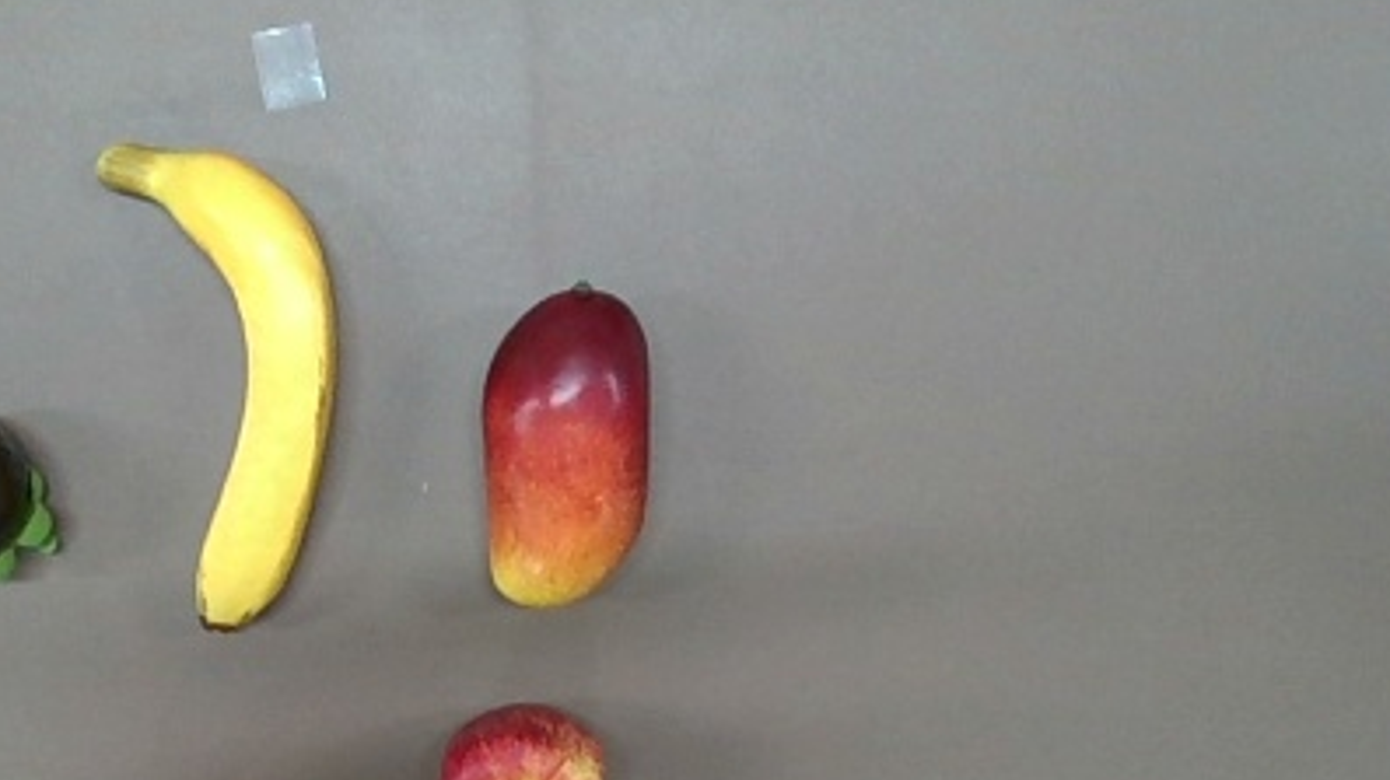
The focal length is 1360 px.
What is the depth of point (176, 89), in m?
0.521
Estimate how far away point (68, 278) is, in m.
0.534
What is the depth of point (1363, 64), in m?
0.522
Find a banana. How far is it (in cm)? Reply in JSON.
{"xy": [271, 372], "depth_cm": 50.6}
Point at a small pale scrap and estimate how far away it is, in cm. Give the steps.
Position in the image: (292, 68)
Endpoints: (281, 25), (297, 108)
Span in the image = √((297 − 281)² + (108 − 25)²) = 85 px
Real span ≈ 3.1 cm
Distance = focal length × real span ÷ span in the image = 1360 × 3.1 ÷ 85 = 49.6 cm
